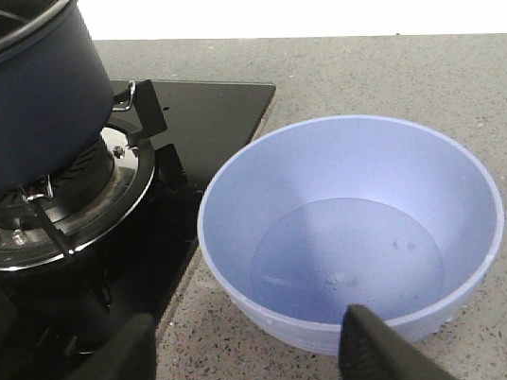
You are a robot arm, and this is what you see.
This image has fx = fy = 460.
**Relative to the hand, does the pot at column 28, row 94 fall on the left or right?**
Going by the photo, left.

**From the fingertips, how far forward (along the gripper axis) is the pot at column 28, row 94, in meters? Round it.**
0.18 m in the pointing direction.

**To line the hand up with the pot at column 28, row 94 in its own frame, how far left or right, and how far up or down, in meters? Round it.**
Go 0.13 m left and 0.04 m up.

